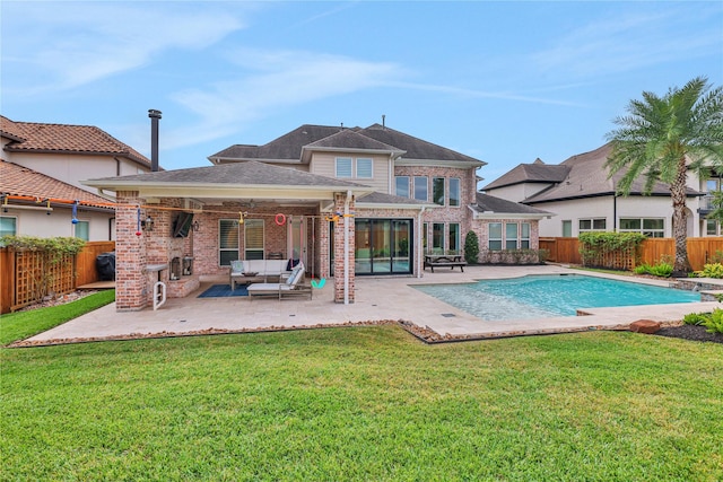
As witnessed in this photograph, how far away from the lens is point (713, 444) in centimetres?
296

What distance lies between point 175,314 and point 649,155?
58.7 feet

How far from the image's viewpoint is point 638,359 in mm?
4941

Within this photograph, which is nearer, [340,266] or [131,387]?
[131,387]

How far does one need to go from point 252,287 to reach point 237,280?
2.28 m

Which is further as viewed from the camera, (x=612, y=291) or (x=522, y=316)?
(x=612, y=291)

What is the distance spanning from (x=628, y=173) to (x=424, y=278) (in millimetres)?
10436

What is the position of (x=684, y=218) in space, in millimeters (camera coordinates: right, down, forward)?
(14164, -992, 15930)

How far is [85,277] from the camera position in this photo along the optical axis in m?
12.4

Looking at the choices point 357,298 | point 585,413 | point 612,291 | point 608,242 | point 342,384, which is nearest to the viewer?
point 585,413

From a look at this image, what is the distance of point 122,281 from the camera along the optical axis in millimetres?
8562

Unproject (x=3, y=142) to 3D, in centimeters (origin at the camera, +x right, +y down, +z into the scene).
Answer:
(-1576, -433, 1598)

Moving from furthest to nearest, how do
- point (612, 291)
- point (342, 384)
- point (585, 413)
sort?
point (612, 291) → point (342, 384) → point (585, 413)

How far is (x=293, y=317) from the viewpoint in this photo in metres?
7.89

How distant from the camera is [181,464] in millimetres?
2723

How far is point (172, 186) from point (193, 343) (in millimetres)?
4349

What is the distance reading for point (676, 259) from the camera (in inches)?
640

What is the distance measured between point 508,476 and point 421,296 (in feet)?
27.0

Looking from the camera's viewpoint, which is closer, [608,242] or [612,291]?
[612,291]

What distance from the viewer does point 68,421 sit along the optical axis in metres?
3.31

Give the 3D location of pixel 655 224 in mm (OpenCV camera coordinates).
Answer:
(18064, -1040, 22266)

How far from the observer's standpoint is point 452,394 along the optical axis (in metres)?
3.86

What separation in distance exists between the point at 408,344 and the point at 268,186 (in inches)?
198
